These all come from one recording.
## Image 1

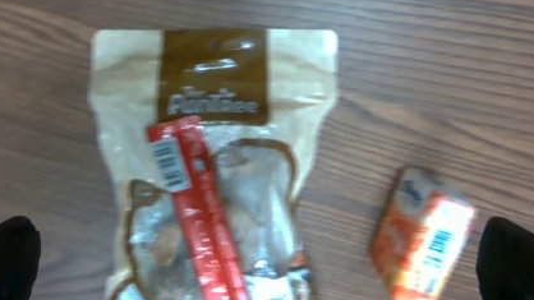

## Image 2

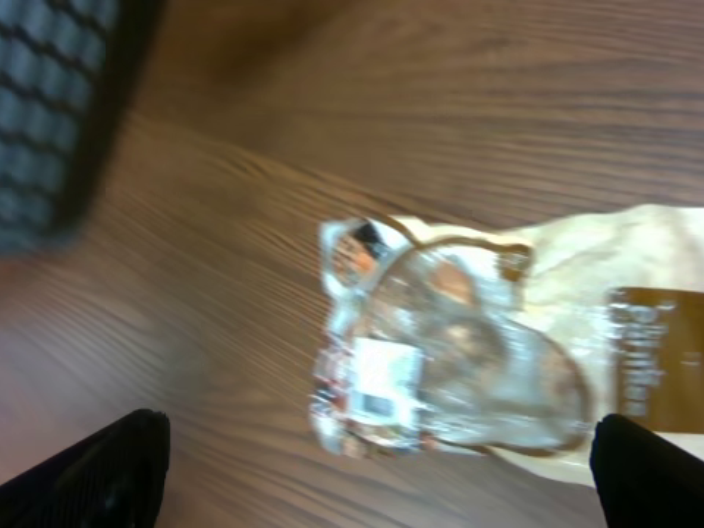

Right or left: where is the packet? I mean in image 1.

right

